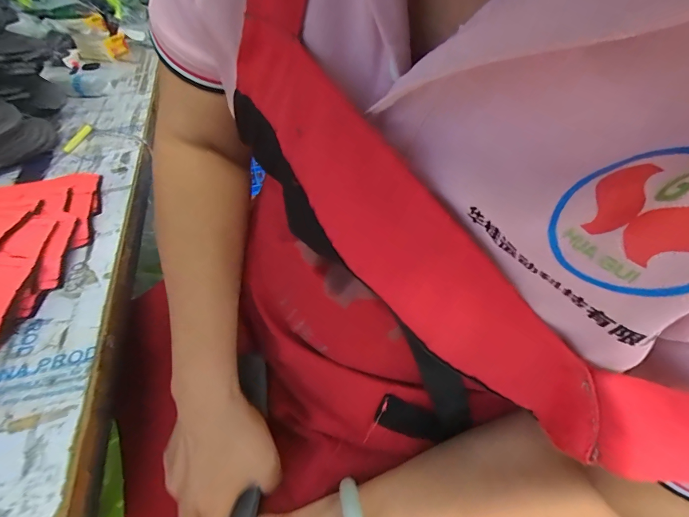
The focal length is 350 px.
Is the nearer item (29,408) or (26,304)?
(29,408)

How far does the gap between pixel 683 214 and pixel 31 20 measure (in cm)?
123.9

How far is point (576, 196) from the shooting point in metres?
0.111

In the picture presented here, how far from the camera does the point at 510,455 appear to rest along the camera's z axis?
0.228m

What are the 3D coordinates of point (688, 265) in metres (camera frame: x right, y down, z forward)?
(0.087, 0.002, 0.087)

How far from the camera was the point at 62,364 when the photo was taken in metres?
0.308

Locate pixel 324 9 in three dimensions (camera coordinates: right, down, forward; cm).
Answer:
(-0.9, -11.2, 15.6)

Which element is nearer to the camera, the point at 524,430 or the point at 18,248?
the point at 524,430

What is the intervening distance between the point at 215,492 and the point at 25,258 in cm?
29.3

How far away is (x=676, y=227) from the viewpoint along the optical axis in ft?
0.285

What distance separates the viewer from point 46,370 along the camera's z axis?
304 millimetres

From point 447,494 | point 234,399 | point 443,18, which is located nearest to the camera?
point 443,18

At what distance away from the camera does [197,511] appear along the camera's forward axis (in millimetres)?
249

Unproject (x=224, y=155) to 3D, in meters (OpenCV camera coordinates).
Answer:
(-0.104, -0.089, 0.300)

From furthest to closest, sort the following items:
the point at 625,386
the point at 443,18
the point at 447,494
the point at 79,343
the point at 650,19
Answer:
the point at 79,343 > the point at 447,494 > the point at 443,18 > the point at 625,386 > the point at 650,19

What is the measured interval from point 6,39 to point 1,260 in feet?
1.332

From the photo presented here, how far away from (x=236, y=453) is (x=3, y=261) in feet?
0.969

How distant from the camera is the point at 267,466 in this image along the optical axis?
0.891 ft

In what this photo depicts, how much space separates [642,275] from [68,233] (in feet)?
1.590

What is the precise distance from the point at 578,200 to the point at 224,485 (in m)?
0.288

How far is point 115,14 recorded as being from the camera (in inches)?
40.99

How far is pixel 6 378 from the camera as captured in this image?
0.984 ft
